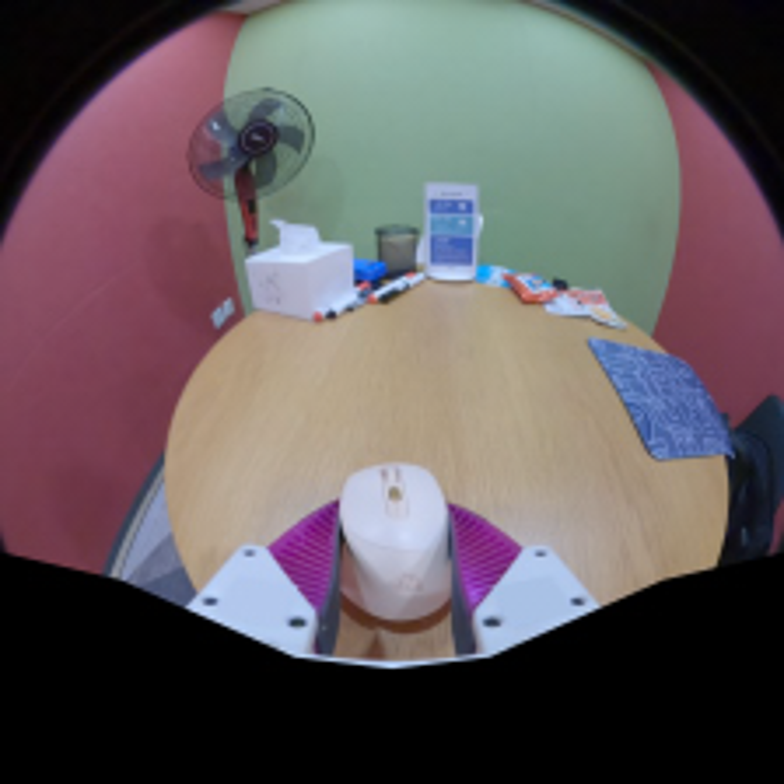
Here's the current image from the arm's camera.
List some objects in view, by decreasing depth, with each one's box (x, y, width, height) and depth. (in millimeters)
- white wall socket: [210, 298, 24, 31]; 1387 mm
- orange snack packet: [504, 273, 56, 31]; 511 mm
- white tissue box: [245, 242, 109, 76]; 424 mm

